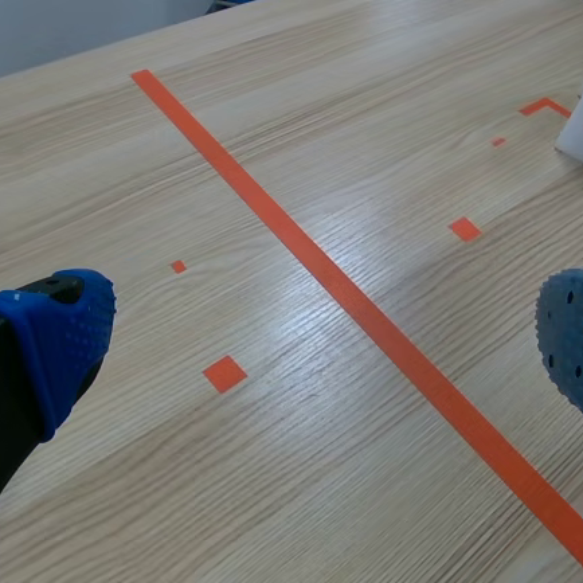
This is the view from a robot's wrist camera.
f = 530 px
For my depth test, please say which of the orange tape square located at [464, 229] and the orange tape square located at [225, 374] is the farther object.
The orange tape square located at [464, 229].

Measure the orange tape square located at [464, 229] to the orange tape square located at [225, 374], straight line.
~21.9 centimetres.

